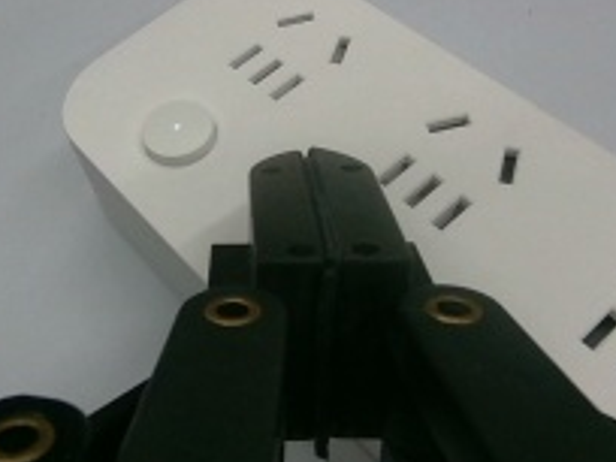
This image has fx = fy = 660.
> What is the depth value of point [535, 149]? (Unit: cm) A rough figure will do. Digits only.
12
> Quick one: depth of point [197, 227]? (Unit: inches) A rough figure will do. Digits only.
5
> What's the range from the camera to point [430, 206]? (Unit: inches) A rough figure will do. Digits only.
4
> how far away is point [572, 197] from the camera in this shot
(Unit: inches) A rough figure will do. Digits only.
4
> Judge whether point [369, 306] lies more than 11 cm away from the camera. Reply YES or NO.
NO
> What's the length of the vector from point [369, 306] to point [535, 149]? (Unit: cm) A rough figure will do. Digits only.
5
